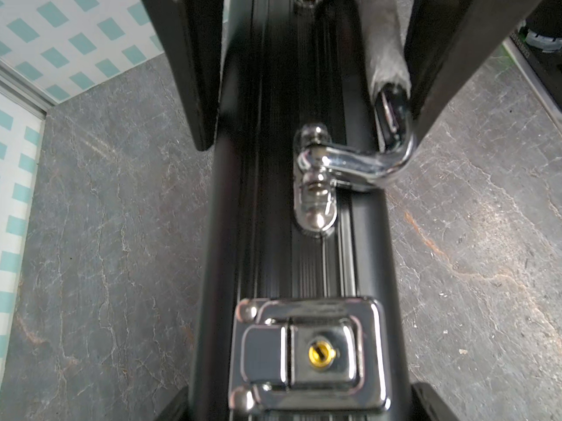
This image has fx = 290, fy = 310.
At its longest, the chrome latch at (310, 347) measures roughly 3.9cm.
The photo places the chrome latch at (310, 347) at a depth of 7.2cm.
